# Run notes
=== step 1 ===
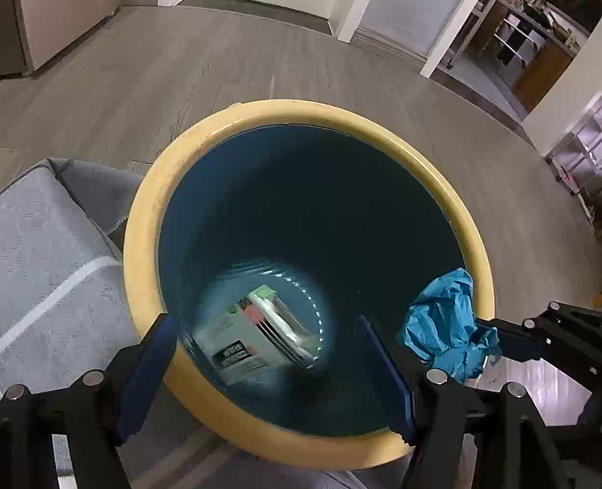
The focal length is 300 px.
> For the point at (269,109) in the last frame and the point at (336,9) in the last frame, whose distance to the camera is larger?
The point at (336,9) in the last frame.
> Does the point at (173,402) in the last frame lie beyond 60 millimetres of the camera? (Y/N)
Y.
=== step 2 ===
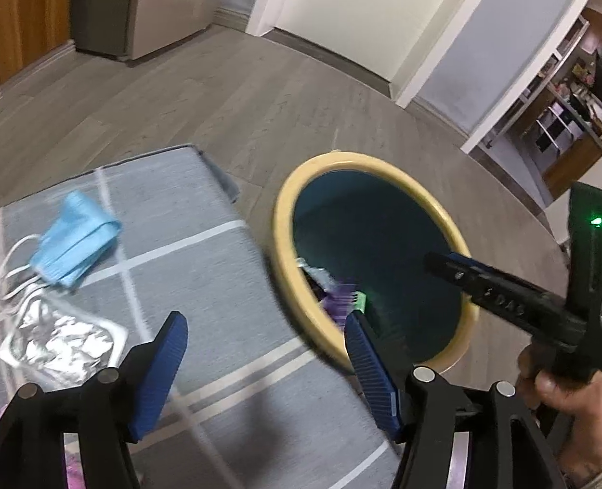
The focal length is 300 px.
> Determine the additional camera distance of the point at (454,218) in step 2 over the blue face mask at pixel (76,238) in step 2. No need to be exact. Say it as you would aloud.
Seven hundred twenty-three millimetres.
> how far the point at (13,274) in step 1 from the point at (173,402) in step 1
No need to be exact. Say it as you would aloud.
One hundred thirty-three millimetres.
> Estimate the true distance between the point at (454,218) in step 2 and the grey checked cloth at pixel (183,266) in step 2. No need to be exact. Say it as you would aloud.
Nine hundred eight millimetres.
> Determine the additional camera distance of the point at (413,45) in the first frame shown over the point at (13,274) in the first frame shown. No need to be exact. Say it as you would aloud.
Eight hundred eighty-nine millimetres.
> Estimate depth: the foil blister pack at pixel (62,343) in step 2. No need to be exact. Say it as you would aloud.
One hundred forty-nine millimetres.
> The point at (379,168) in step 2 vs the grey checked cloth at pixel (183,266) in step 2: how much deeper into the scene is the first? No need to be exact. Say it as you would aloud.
One hundred twenty-four millimetres.
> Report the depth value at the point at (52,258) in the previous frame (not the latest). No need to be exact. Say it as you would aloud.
One hundred thirty-six millimetres.
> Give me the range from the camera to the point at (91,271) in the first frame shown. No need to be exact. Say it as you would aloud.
One hundred forty-four millimetres.
